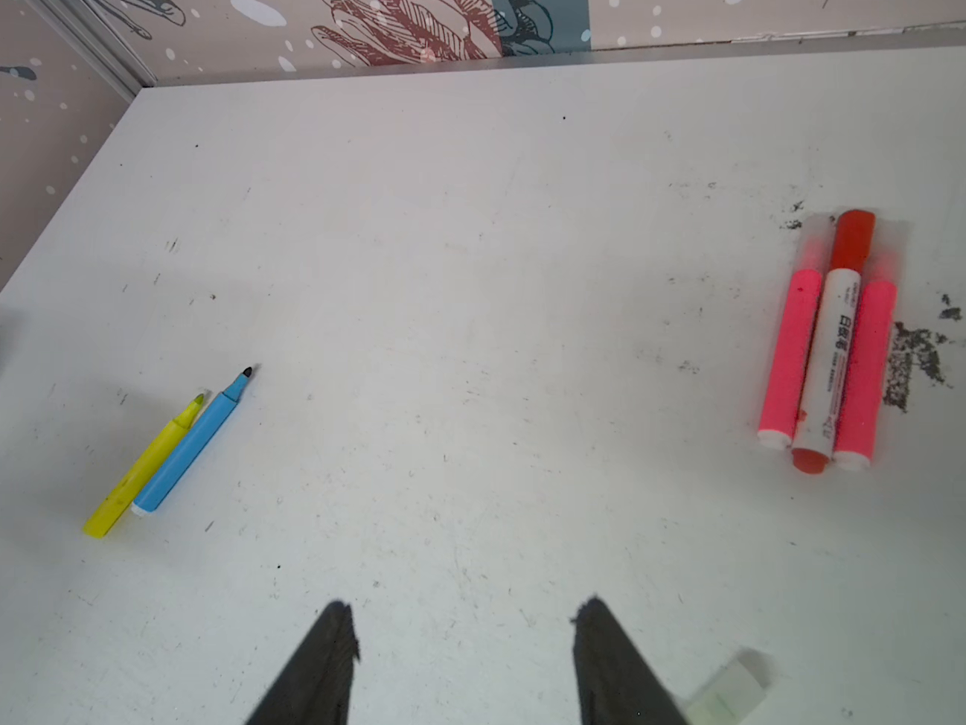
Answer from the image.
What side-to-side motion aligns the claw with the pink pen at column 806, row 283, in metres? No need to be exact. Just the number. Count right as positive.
+0.19
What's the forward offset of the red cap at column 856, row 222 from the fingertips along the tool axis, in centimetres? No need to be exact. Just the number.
21
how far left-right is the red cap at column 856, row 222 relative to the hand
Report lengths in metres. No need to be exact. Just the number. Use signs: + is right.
+0.22
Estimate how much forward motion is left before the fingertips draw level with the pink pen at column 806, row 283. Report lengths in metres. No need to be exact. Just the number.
0.20
